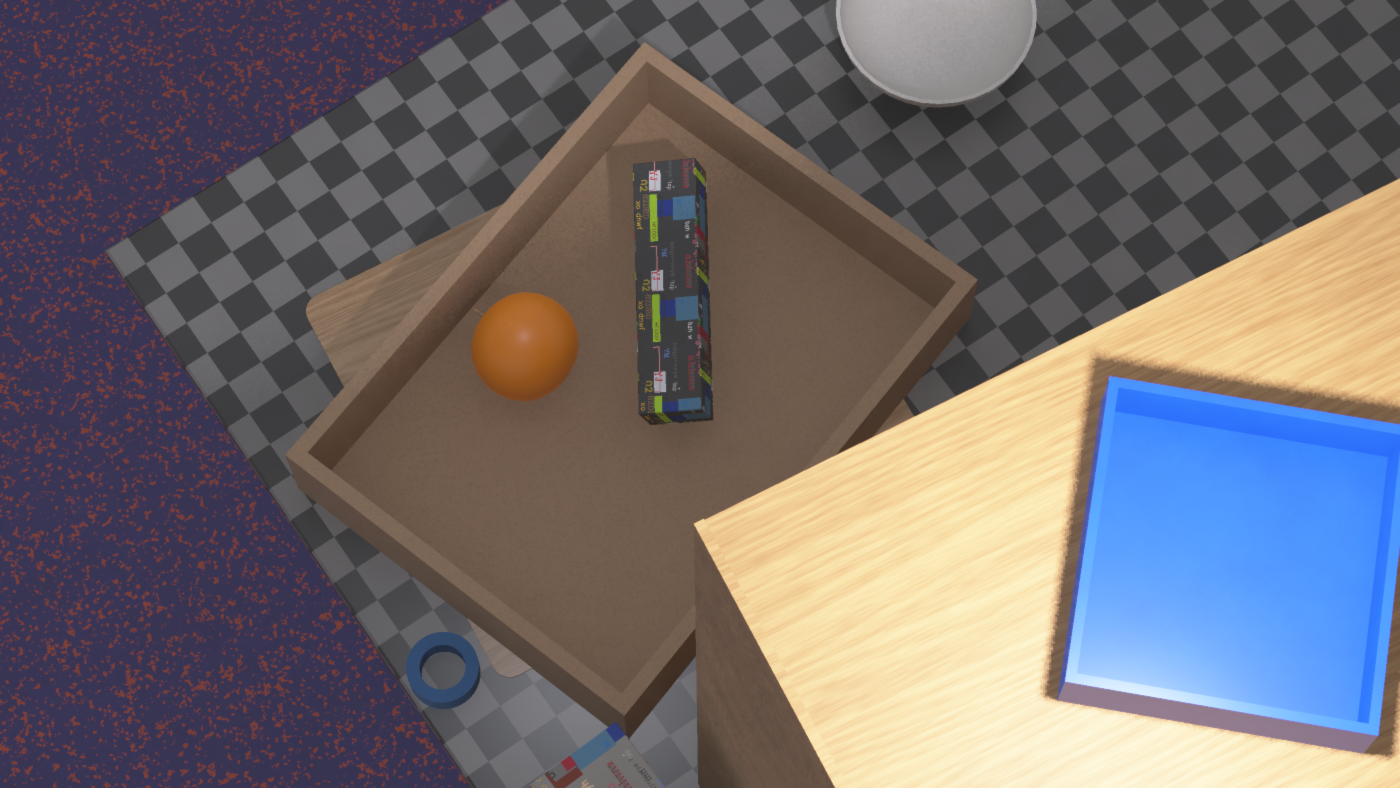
<question>What's the camera depth reading for the box seen at column 672, row 292?</question>
<answer>7.5 feet</answer>
<question>Guess how far the spot at pixel column 706, row 354 is from the lens.</question>
<answer>7.6 feet</answer>
<question>Next: depth of the spot at pixel column 673, row 449 minus depth of the spot at pixel column 705, row 661.</question>
<answer>1.4 feet</answer>
<question>Distance from camera: which is greater, the spot at pixel column 463, row 358 or the tray seen at column 1236, row 566?</question>
<answer>the spot at pixel column 463, row 358</answer>
